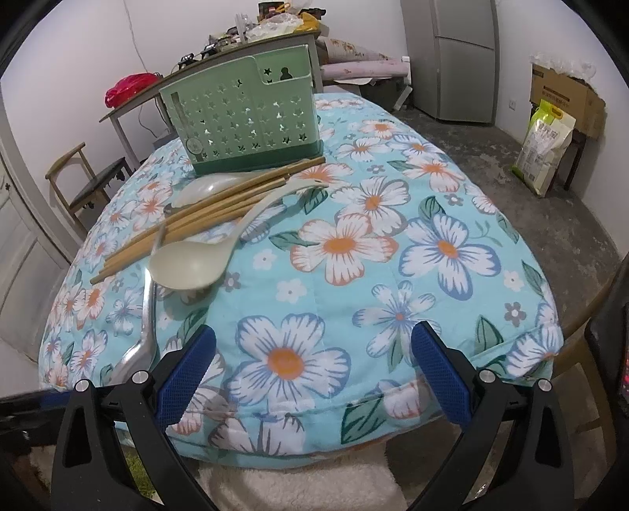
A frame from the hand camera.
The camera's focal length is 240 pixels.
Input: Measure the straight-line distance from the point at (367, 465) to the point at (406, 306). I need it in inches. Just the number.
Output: 4.6
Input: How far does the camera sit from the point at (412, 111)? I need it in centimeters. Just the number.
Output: 173.4
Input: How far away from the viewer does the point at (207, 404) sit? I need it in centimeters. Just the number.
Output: 11.1
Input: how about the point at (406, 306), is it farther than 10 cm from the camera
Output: Yes
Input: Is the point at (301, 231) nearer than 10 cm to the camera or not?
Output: No
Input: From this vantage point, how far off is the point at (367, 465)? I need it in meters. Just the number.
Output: 0.119
